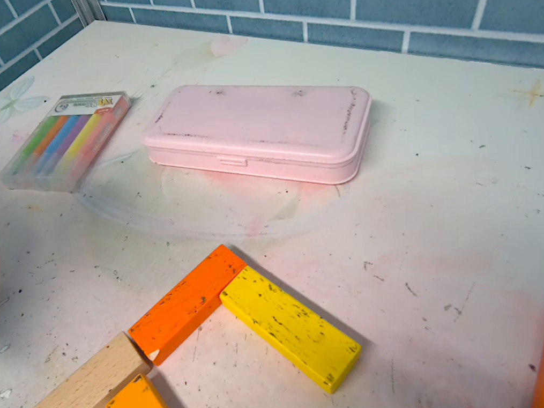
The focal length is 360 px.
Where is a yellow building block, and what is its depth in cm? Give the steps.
Position in the image: (296, 331)
Edges: (229, 285), (348, 371)
Span in pixels = sqrt((348 - 229)**2 + (371 - 285)**2) = 147 px
Actual span ~ 8.9 cm
Distance = focal length * actual span / span in pixels = 360 * 8.9 / 147 = 21.8 cm
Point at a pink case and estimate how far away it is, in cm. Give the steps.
Position in the image: (277, 132)
Edges: (145, 134), (366, 135)
Span in pixels = sqrt((366 - 145)**2 + (135 - 134)**2) = 221 px
Actual span ~ 19.8 cm
Distance = focal length * actual span / span in pixels = 360 * 19.8 / 221 = 32.3 cm
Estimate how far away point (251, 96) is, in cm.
33.8
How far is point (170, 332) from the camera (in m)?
0.240
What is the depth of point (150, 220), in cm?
32.6
